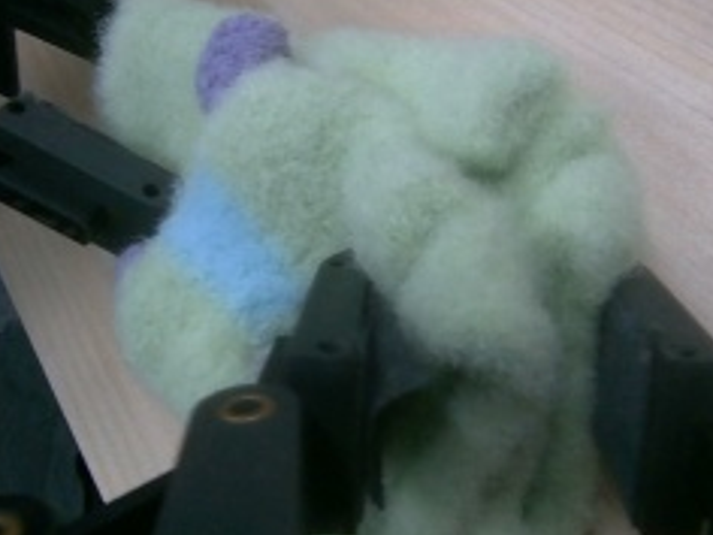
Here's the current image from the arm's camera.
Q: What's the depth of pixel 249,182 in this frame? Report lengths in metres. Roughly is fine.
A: 0.11 m.
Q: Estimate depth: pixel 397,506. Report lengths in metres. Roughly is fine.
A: 0.09 m.
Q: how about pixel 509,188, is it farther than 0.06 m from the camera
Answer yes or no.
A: Yes.
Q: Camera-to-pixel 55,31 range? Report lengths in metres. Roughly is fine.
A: 0.16 m.
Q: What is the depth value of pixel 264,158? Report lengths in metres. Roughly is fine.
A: 0.11 m.
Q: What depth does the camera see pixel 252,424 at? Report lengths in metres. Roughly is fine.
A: 0.07 m.
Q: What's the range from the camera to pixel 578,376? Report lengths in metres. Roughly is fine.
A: 0.08 m.
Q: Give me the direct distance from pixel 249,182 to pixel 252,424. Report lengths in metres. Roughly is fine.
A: 0.06 m.
